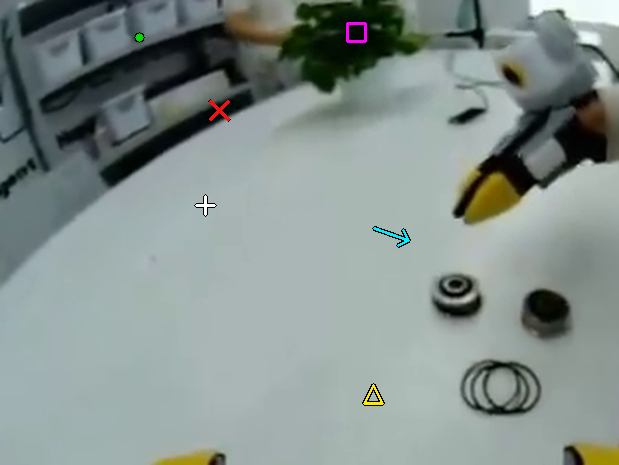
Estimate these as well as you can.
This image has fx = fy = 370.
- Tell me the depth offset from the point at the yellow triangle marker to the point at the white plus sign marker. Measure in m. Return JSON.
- {"estimate_m": 0.377}
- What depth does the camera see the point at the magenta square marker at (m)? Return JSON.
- {"estimate_m": 0.745}
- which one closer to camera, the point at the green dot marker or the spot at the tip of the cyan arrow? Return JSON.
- {"estimate": "spot at the tip of the cyan arrow"}
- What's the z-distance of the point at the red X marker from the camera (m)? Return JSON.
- {"estimate_m": 2.732}
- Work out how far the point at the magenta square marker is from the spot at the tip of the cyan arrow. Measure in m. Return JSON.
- {"estimate_m": 0.583}
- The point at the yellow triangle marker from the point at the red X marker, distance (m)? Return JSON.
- {"estimate_m": 2.815}
